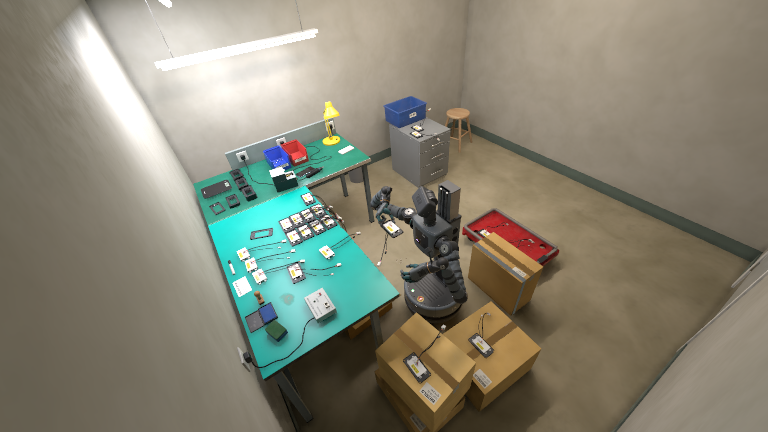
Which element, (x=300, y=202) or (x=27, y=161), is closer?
(x=27, y=161)

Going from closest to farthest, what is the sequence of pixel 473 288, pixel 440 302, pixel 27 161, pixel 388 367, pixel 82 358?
pixel 82 358 → pixel 27 161 → pixel 388 367 → pixel 440 302 → pixel 473 288

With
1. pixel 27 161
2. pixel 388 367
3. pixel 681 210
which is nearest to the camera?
pixel 27 161

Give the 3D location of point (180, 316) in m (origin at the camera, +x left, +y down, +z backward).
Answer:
(0.555, 0.274, -0.863)

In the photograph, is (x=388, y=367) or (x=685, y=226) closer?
(x=388, y=367)

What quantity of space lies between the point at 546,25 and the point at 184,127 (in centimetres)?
348.6

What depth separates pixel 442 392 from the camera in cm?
154.0

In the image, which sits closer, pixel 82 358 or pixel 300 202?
pixel 82 358

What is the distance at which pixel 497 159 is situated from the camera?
3.940m

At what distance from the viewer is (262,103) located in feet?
9.760

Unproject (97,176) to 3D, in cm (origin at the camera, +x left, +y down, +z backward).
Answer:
(70.3, -9.7, -77.6)

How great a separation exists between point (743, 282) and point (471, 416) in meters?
2.046

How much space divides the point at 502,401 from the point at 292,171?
2.163 metres

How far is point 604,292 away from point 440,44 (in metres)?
3.109

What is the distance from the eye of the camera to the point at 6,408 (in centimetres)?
28.9

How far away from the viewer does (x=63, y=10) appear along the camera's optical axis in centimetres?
130.3

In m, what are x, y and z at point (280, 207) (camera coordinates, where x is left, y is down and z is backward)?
(0.764, -0.063, -2.333)

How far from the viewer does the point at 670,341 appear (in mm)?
2117

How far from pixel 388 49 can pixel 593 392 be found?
3456 millimetres

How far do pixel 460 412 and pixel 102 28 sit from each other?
3426 millimetres

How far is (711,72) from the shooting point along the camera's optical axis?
7.453 ft

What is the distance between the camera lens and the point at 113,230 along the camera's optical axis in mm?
711

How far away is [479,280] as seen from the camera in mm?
2499
